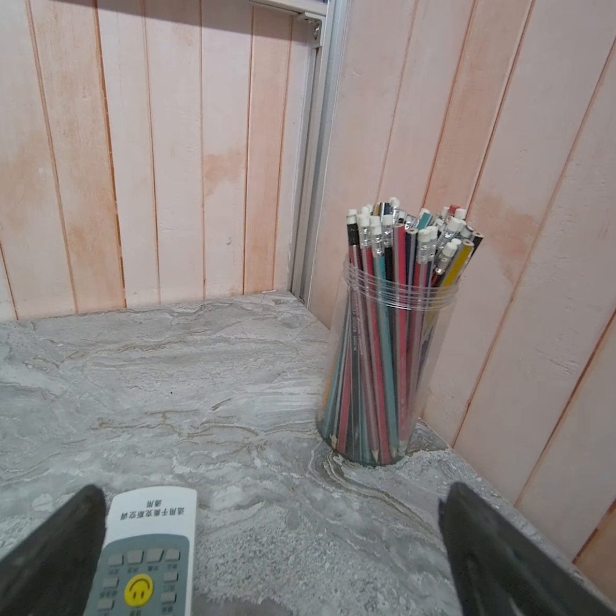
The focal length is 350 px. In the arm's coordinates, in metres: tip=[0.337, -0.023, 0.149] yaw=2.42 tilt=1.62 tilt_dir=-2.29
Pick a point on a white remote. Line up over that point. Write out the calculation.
White remote: pixel (142, 581)
Going straight down, the gripper lands: below the image
Gap right in the image ≈ -0.062 m
Gap up in the image ≈ 0.049 m
Image right, in the arm's axes = (cos(yaw), sin(yaw)) = (cos(2.42), sin(2.42)) = (-0.751, 0.661)
Image up, in the arm's axes = (-sin(yaw), cos(yaw)) = (-0.661, -0.751)
Move = gap right × image right + gap up × image up = -0.062 × (-0.751, 0.661) + 0.049 × (-0.661, -0.751) = (0.014, -0.078) m
Goal = tip + move = (0.337, -0.023) + (0.014, -0.078) = (0.351, -0.101) m
Distance to move = √(0.014² + (-0.078)²) = 0.079 m
Lined up already (within 0.02 m)? 0.079 ≥ 0.02, so no
